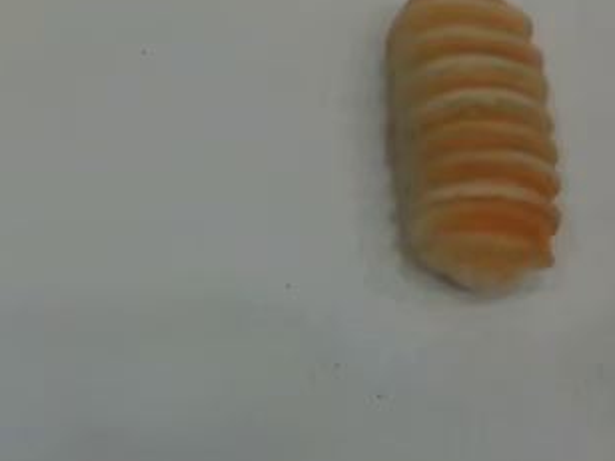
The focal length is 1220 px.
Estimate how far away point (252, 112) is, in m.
0.55
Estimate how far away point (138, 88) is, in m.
0.55
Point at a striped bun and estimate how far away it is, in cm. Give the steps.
Pixel: (472, 126)
Edges: (390, 145), (552, 126)
Span in the image = √((552 − 390)² + (145 − 126)²) = 163 px
Physical span ≈ 6.6 cm
Distance from the camera = focal length × physical span / span in the image = 1220 × 6.6 / 163 = 49.4 cm
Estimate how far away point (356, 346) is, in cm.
49.1
